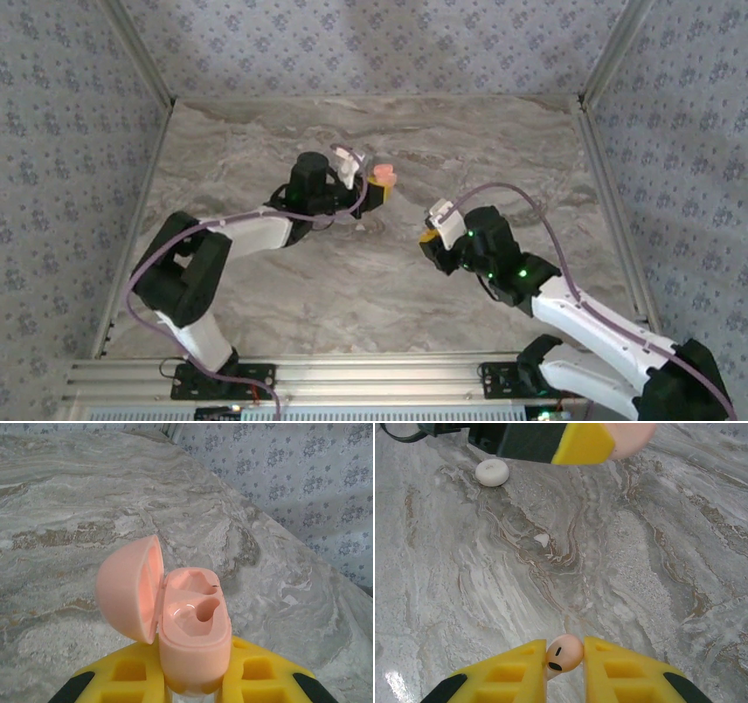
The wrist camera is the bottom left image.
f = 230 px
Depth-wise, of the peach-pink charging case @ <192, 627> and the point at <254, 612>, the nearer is the peach-pink charging case @ <192, 627>.
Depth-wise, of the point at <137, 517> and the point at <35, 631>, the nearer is the point at <35, 631>.
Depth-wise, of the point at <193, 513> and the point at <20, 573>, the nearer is the point at <20, 573>.
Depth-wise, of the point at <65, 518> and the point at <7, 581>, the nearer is the point at <7, 581>.
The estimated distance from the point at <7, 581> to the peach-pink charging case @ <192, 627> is 22.9 cm.
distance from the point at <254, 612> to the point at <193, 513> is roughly 20.9 cm
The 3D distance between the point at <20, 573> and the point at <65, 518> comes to 9.5 cm.
